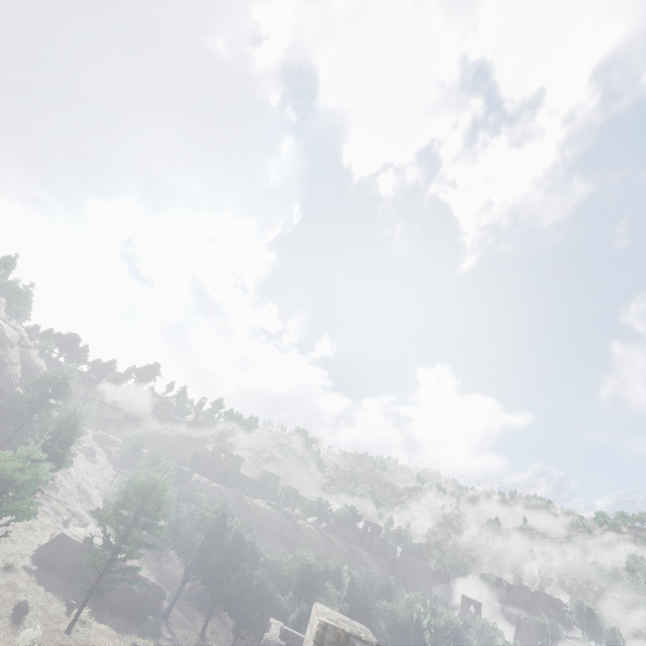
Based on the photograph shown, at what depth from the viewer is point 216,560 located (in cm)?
3734

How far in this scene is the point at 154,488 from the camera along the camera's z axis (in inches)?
1080

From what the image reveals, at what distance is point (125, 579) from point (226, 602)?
15361 millimetres

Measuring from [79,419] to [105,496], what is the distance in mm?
40460

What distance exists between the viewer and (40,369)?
52.8 metres

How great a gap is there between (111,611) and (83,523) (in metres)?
16.4

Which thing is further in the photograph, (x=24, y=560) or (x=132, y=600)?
(x=132, y=600)

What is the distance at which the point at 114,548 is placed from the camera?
978 inches

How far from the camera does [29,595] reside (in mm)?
23172

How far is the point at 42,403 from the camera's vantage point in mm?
39031

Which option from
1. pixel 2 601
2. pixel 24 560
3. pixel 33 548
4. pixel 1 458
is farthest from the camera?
pixel 33 548

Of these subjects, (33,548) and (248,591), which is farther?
(248,591)

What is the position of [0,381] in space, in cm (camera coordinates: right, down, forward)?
(-4162, 749, 4169)

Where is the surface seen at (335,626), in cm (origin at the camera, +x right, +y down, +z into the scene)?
(24, 580, 618)

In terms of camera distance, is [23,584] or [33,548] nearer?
[23,584]

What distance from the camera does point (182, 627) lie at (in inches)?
1415

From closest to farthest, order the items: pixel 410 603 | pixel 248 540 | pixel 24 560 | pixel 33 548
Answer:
pixel 24 560 → pixel 33 548 → pixel 248 540 → pixel 410 603

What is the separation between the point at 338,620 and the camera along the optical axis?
6.60m

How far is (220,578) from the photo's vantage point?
3712 centimetres

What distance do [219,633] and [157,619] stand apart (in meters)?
11.6

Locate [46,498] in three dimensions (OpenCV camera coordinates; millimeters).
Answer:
(-33360, 21162, 39031)

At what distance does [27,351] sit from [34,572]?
3987cm

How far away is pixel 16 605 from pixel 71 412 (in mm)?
13916
